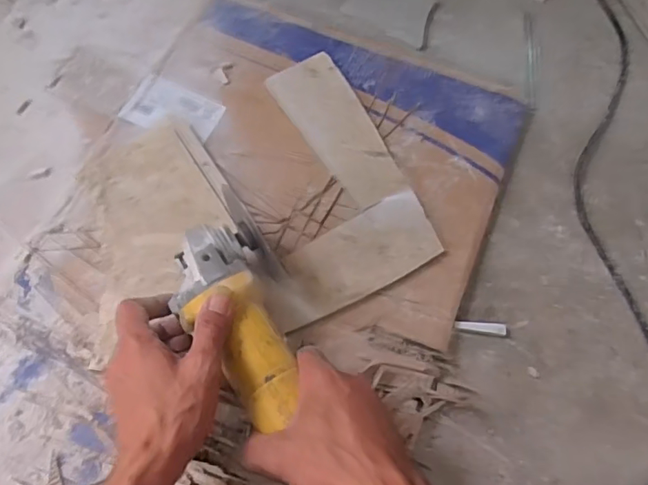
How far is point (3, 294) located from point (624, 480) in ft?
1.974

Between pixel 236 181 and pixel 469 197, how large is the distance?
250 mm

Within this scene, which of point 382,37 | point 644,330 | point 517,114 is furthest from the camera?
point 382,37

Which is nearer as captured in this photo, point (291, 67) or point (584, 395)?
point (584, 395)

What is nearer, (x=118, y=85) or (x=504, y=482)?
(x=504, y=482)

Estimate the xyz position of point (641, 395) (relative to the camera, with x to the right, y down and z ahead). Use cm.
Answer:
(30.9, 14.9, 51.9)

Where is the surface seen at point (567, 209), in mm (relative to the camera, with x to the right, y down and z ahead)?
(271, -37, 592)

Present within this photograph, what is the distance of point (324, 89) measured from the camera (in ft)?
2.014

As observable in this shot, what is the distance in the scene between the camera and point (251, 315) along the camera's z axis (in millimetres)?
428

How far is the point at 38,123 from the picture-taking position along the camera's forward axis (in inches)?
23.59

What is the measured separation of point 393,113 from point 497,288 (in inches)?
9.04

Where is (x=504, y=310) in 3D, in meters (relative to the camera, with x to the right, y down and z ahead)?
(0.183, 0.069, 0.539)

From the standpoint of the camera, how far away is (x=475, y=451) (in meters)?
0.487

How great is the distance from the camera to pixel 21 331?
49.8cm

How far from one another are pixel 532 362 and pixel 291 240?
266mm

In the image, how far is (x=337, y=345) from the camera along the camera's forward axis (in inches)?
19.67

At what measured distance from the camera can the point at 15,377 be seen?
48.0 cm

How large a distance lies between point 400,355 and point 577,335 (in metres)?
0.190

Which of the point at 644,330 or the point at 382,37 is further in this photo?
the point at 382,37

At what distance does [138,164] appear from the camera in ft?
1.860

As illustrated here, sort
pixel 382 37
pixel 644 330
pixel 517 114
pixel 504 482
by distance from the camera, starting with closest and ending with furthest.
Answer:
pixel 504 482 < pixel 644 330 < pixel 517 114 < pixel 382 37

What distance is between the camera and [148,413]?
0.354 meters

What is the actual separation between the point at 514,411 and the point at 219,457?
27.5 cm
